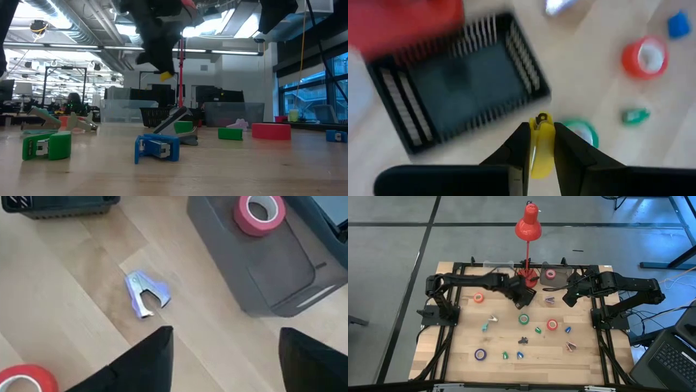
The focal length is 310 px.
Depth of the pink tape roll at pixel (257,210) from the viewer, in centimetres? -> 40.5
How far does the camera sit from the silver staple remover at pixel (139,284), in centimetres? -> 36.2
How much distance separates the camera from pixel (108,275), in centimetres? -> 37.4
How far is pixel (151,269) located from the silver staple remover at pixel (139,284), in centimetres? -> 3.1
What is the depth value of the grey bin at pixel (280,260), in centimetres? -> 40.9
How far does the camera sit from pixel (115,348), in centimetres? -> 35.9
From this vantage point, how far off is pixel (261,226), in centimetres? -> 38.3
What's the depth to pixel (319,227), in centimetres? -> 39.0
